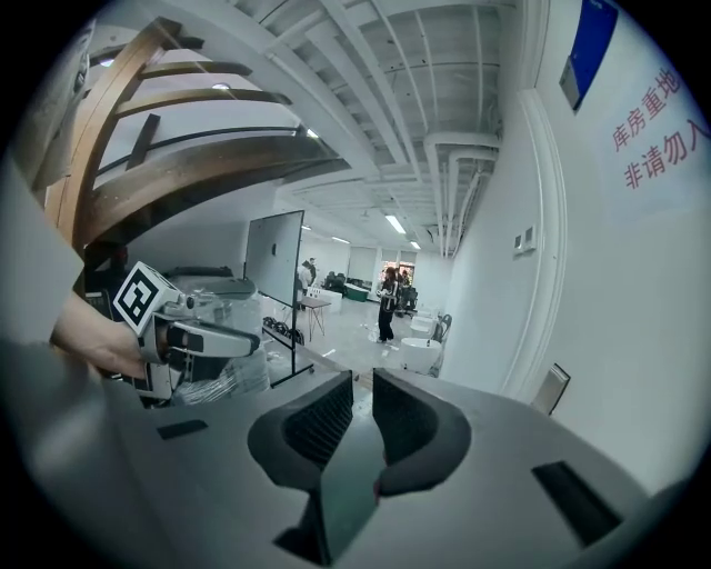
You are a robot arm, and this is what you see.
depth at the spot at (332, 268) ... 509 centimeters.
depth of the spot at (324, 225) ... 421 centimeters.
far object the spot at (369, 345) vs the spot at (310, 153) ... The spot at (369, 345).
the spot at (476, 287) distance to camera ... 140 centimeters.
